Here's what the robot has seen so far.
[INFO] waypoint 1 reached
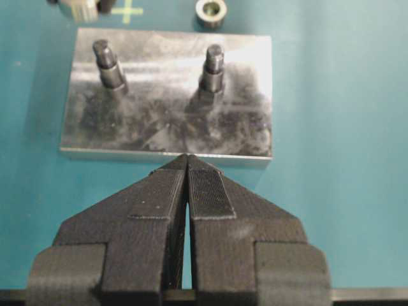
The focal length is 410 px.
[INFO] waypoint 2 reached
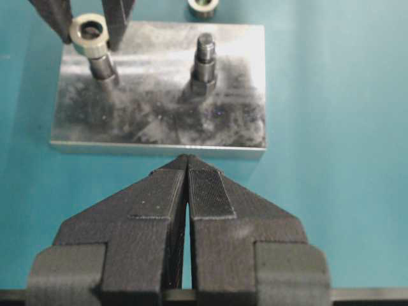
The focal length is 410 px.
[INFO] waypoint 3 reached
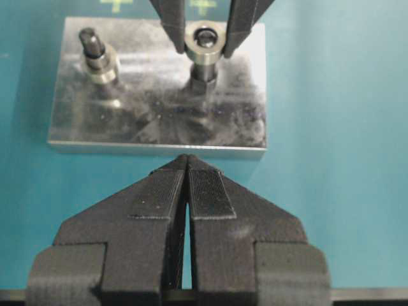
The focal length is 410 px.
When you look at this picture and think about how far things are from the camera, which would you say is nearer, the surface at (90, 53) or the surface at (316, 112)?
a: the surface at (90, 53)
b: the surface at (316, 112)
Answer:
a: the surface at (90, 53)
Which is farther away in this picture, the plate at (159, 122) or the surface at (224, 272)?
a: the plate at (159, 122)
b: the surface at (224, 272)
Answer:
a: the plate at (159, 122)
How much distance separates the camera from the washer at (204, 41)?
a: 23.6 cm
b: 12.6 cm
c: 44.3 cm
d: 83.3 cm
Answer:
a: 23.6 cm
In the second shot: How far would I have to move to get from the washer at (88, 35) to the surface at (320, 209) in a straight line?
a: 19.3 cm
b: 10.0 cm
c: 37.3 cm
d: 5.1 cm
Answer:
a: 19.3 cm
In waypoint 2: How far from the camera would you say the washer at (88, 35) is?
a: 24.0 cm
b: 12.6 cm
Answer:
a: 24.0 cm
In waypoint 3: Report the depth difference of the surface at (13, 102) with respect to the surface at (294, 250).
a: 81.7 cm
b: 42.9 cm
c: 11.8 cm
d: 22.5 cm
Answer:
d: 22.5 cm
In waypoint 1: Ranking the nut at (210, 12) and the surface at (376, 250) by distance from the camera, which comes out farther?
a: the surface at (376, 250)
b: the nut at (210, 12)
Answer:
b: the nut at (210, 12)
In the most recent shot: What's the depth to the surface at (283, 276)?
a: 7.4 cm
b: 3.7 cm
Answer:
a: 7.4 cm
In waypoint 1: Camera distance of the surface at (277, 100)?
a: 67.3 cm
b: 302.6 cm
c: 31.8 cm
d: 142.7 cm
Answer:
c: 31.8 cm
